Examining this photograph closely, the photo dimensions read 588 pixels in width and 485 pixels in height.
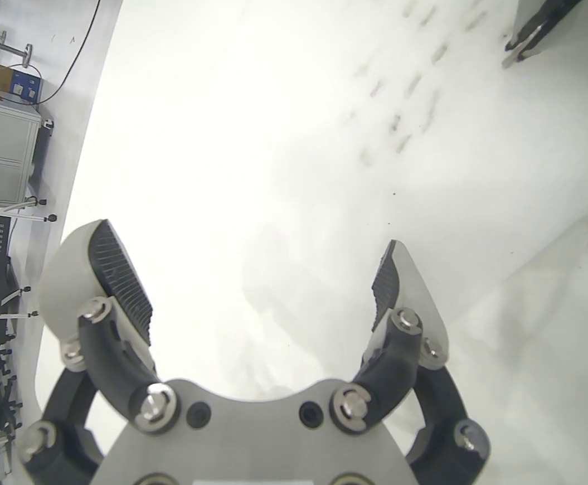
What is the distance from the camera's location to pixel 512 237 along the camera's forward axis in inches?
4.67

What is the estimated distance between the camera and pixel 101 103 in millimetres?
275

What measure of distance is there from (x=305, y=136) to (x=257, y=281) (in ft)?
0.317

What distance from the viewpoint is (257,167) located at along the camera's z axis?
17.5 cm

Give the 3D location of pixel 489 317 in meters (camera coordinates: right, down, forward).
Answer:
(0.085, 0.033, 0.124)

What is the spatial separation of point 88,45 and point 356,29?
2775 mm

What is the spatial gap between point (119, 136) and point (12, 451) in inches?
204.99

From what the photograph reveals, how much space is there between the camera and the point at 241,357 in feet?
0.612

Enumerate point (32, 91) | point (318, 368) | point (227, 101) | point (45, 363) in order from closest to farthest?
point (318, 368) → point (227, 101) → point (45, 363) → point (32, 91)

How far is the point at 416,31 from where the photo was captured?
0.424 ft

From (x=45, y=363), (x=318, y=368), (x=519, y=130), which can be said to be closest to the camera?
(x=519, y=130)

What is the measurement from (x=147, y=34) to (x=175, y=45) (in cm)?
5.5

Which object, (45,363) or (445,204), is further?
(45,363)

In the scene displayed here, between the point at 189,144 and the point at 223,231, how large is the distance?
0.265 feet

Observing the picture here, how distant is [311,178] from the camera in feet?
0.519

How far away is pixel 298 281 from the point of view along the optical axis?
0.539 feet

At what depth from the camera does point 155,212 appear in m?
0.229

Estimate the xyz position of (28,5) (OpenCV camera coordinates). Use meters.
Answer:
(-3.798, -3.436, 2.920)

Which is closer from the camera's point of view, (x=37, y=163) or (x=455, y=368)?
(x=455, y=368)

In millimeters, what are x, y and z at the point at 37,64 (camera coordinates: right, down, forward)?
(-2960, -2066, 2495)

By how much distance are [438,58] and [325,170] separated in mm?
74

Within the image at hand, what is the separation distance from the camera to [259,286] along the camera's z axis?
0.582 ft

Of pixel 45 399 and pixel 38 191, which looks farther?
pixel 38 191
